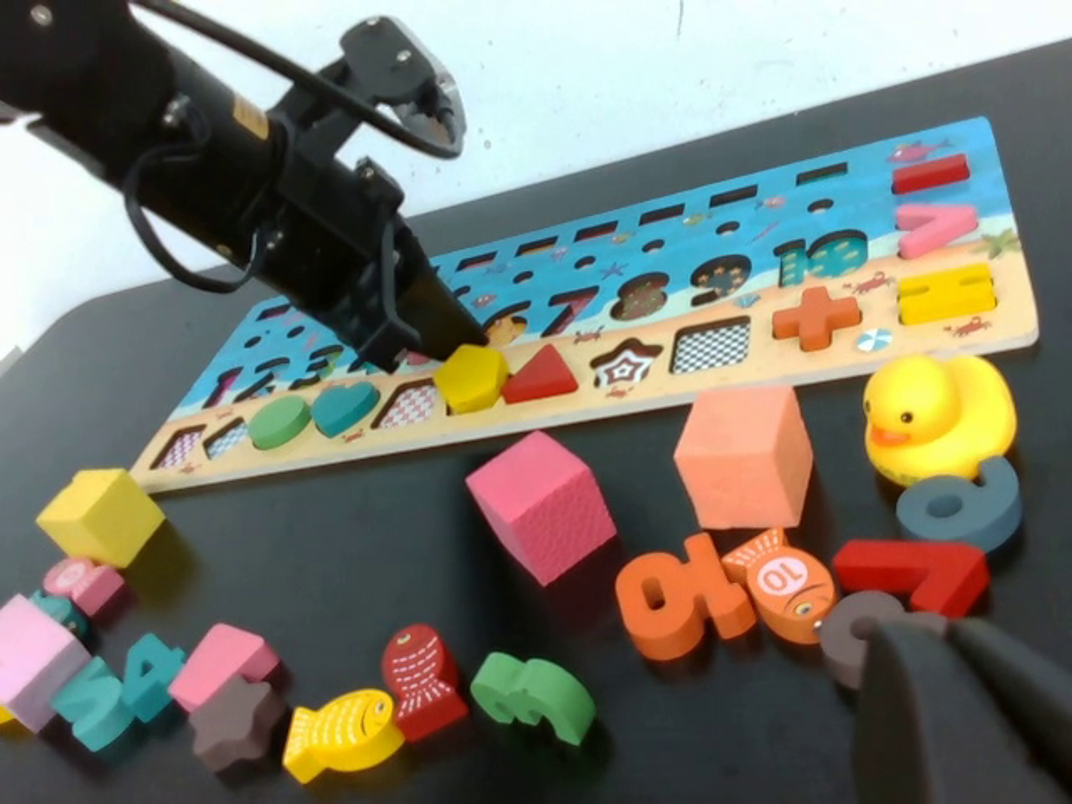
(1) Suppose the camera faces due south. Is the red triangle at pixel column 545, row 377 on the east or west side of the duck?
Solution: east
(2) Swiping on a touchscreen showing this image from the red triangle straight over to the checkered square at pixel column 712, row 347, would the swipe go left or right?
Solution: right
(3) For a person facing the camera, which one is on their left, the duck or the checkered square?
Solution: the duck
